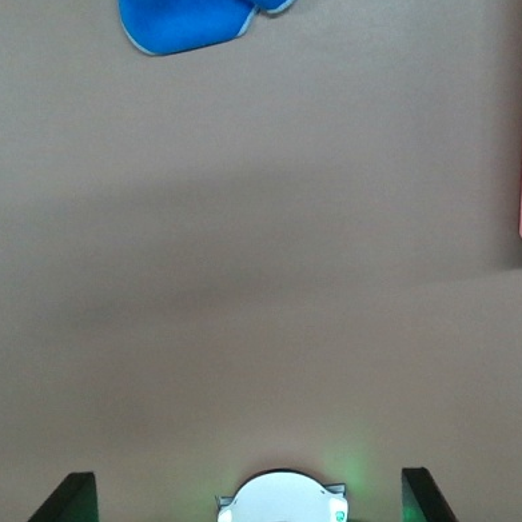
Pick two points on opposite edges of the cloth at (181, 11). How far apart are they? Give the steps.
True span ≈ 15.7 cm
Endpoints: (119, 11), (282, 11)
Apparent span = 282 - 119 = 163 px
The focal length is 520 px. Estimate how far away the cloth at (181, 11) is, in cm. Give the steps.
Depth = focal length × true span / apparent span = 520 × 15.7 / 163 = 50.1 cm
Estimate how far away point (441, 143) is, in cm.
55.8
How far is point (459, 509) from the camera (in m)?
0.757
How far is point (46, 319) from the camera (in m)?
0.640
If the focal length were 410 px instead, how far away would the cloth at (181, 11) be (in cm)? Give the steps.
Depth = focal length × true span / apparent span = 410 × 15.7 / 163 = 39.5 cm
